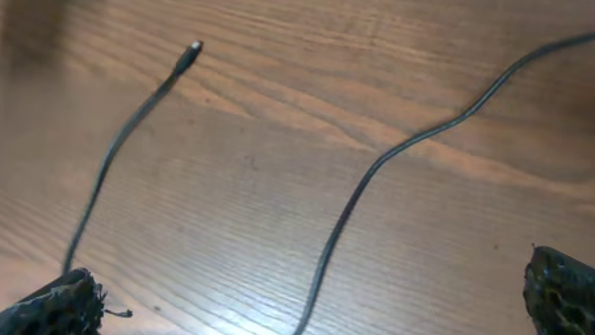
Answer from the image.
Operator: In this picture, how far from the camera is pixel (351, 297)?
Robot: 31.5 centimeters.
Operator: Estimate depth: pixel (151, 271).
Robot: 35.9 centimeters.
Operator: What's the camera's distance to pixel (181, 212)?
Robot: 35.9 centimeters.
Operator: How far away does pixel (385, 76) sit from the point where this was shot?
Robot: 33.1 centimeters.
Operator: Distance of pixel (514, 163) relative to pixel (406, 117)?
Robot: 8.1 centimeters.
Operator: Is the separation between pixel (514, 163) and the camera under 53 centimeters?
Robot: Yes.
